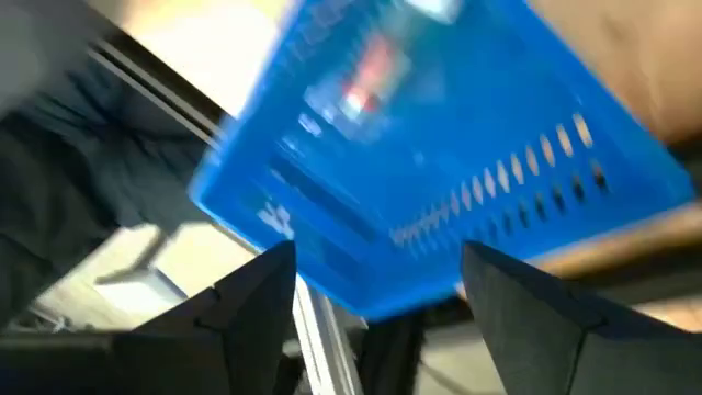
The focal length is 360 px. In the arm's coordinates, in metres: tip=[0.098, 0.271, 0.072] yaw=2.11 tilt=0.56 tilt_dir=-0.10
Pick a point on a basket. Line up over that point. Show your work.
Basket: at (440, 165)
Going straight down, the gripper lands at: (435, 119)
Offset right in the picture ≈ 0.007 m
Offset up in the picture ≈ -0.025 m
Picture right, in the arm's axes = (cos(yaw), sin(yaw)) = (cos(2.11), sin(2.11)) = (-0.513, 0.858)
Picture up, in the arm's axes = (-sin(yaw), cos(yaw)) = (-0.858, -0.513)
Move = offset right · picture right + offset up · picture up = 0.007 · (-0.513, 0.858) + (-0.025) · (-0.858, -0.513) = (0.018, 0.019) m
Goal = tip + move = (0.098, 0.271) + (0.018, 0.019) = (0.116, 0.290) m
Length of the move = √(0.018² + 0.019²) = 0.026 m
Lined up already (within 0.02 m)? 0.026 ≥ 0.02, so no
